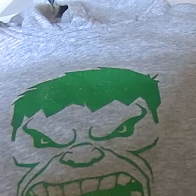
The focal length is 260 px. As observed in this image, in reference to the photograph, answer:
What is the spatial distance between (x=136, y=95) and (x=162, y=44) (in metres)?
0.09

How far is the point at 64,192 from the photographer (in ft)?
0.51

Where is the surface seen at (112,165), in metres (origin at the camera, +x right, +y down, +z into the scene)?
(0.009, 0.044, 0.165)

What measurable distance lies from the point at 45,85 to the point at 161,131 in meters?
0.12

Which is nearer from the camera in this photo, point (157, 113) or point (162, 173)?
point (162, 173)

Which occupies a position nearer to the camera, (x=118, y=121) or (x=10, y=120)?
(x=118, y=121)

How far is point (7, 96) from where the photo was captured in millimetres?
252

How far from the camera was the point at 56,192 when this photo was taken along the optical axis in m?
0.16

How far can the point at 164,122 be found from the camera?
7.48 inches

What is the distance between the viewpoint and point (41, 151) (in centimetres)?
18.7

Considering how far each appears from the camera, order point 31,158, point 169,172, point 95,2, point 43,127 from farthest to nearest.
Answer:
point 95,2 → point 43,127 → point 31,158 → point 169,172

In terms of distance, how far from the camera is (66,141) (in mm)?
190

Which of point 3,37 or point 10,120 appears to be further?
point 3,37

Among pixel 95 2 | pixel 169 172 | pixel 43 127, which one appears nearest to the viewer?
pixel 169 172

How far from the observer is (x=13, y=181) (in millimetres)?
171

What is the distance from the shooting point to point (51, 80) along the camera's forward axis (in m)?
0.26

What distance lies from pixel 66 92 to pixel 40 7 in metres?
0.16

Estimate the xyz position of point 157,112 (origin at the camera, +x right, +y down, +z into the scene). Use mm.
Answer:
(46, 11, 199)

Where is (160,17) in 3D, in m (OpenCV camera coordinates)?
(0.073, -0.104, 0.315)

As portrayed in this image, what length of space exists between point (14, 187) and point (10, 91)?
0.385ft

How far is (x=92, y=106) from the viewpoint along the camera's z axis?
21.5 cm

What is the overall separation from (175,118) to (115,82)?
0.07 meters

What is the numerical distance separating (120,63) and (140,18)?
93 millimetres
